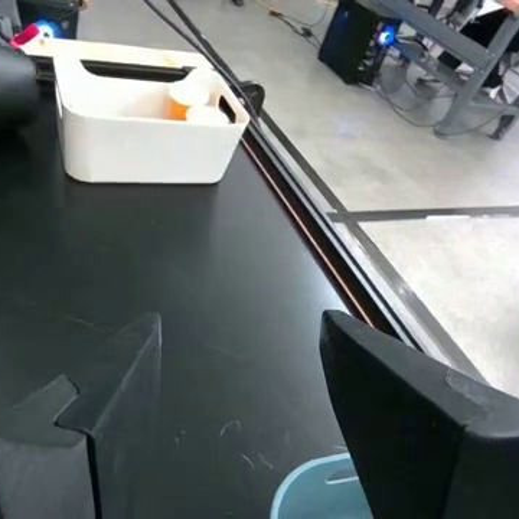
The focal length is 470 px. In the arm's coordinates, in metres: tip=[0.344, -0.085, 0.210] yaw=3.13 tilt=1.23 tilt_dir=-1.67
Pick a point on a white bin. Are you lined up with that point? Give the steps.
White bin: pixel (127, 146)
Where the gripper would land, going straight down: below the picture
Error right in the picture: about -0.055 m
Error up in the picture: about 0.352 m
Picture right, in the arm's axes = (cos(yaw), sin(yaw)) = (cos(3.13), sin(3.13)) = (-1.000, 0.012)
Picture up, in the arm's axes = (-sin(yaw), cos(yaw)) = (-0.012, -1.000)
Move = error right * picture right + error up * picture up = -0.055 * (-1.000, 0.012) + 0.352 * (-0.012, -1.000) = (0.051, -0.353) m
Target = tip + move = (0.344, -0.085) + (0.051, -0.353) = (0.395, -0.438) m
Length of the move = sqrt(0.051^2 + (-0.353)^2) = 0.357 m
Lined up (within 0.02 m)? 0.357 >= 0.02, so no
